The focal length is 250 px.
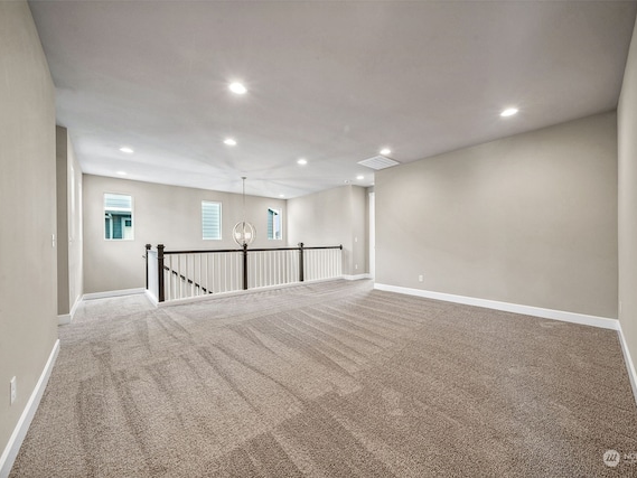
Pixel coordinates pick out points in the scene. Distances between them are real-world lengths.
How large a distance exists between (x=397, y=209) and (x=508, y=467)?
4625 millimetres

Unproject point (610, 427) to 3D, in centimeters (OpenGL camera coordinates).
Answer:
(179, -115, -148)

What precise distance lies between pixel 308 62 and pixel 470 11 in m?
1.26

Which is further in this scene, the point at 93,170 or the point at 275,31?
the point at 93,170

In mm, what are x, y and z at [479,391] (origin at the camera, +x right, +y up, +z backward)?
(1232, -1156, -1886)

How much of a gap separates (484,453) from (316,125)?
3598 millimetres

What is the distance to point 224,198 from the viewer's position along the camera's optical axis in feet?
26.7

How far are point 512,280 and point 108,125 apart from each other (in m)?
6.23

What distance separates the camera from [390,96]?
9.09 ft

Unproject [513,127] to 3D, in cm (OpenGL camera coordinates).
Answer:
(277, 159, -349)

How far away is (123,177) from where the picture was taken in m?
6.31

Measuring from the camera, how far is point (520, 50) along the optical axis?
206 centimetres

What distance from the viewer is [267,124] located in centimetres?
348

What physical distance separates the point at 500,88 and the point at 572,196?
6.39 feet

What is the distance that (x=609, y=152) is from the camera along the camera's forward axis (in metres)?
3.03

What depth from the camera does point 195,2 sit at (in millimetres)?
1716

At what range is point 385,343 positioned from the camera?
2807 mm

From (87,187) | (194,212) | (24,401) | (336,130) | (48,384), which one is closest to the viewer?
(24,401)

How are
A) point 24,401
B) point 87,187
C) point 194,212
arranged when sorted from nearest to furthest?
point 24,401 → point 87,187 → point 194,212

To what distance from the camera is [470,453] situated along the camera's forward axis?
1.33m

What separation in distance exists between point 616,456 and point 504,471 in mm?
677

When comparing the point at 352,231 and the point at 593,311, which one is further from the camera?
the point at 352,231

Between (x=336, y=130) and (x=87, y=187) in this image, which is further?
(x=87, y=187)
